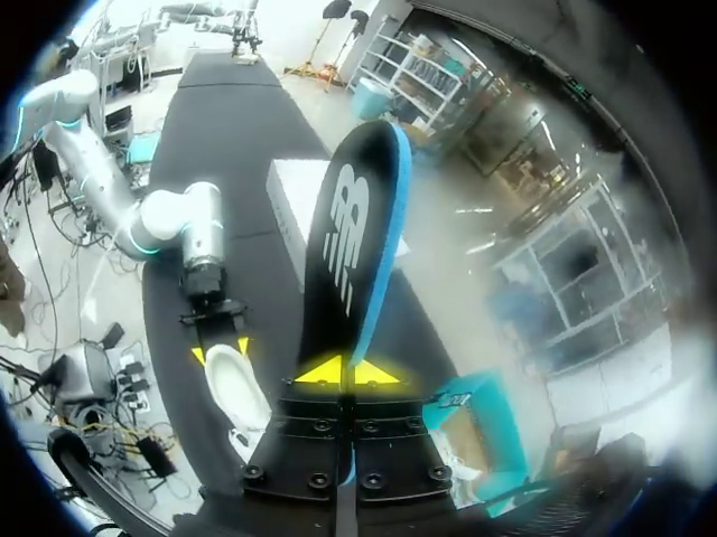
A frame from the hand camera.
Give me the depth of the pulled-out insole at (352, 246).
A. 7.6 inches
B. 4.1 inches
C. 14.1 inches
B

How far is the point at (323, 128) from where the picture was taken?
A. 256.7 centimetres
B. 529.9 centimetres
A

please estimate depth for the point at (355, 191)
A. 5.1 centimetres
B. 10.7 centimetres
B

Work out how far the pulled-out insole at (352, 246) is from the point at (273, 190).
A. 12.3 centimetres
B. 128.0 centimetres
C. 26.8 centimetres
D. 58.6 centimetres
D

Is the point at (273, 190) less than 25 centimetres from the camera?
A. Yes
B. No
B

